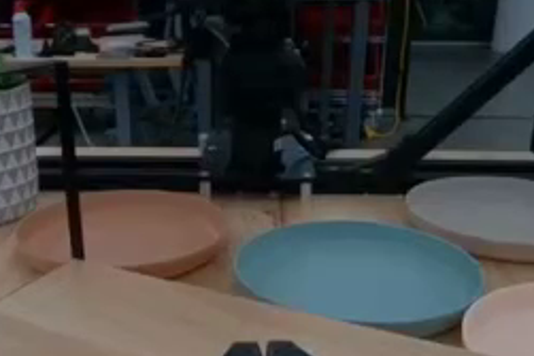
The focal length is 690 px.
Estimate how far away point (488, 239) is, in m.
0.62
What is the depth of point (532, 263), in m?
0.62
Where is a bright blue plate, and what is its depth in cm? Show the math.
Pixel: (369, 273)
Endpoints: (242, 248), (479, 295)
Apparent size = sqrt((479 - 242)^2 + (295 - 248)^2) = 242 px
True size: about 19.6 cm
Depth = focal length * true size / apparent size = 690 * 19.6 / 242 = 55.9 cm
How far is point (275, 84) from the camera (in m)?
0.69
